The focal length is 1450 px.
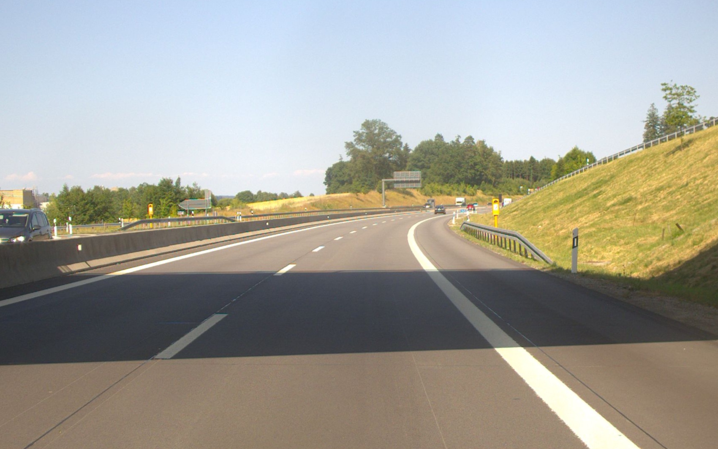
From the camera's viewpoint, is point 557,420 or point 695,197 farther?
point 695,197

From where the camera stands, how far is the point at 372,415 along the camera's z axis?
1060cm

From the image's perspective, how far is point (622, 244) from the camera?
2135 inches

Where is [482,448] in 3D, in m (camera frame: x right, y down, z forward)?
(0.79, 1.42, 9.25)

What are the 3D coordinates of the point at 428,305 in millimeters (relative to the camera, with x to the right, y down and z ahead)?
(1082, 1259, 22544)

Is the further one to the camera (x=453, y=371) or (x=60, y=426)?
(x=453, y=371)

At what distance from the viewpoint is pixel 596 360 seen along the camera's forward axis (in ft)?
48.1

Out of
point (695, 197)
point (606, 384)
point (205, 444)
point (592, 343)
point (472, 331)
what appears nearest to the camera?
point (205, 444)

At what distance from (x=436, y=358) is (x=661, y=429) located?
4.85 meters

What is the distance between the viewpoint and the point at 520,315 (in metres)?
20.6

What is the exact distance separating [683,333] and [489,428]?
27.4 feet

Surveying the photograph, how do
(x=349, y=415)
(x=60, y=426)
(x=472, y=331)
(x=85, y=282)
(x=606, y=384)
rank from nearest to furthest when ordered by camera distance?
(x=60, y=426), (x=349, y=415), (x=606, y=384), (x=472, y=331), (x=85, y=282)

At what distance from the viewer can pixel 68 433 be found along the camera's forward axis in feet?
31.7

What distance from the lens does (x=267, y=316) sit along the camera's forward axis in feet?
65.9

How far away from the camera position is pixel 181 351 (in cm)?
1524

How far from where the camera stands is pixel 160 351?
50.4ft

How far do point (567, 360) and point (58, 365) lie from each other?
506 centimetres

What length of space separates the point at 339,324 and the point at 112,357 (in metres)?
5.19

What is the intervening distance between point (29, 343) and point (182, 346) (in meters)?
1.84

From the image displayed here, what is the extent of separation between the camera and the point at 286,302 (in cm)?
2309

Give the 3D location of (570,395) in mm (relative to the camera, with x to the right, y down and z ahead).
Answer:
(1743, 1398, 11890)

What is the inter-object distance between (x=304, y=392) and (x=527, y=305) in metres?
11.6

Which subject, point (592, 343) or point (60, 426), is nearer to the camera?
point (60, 426)
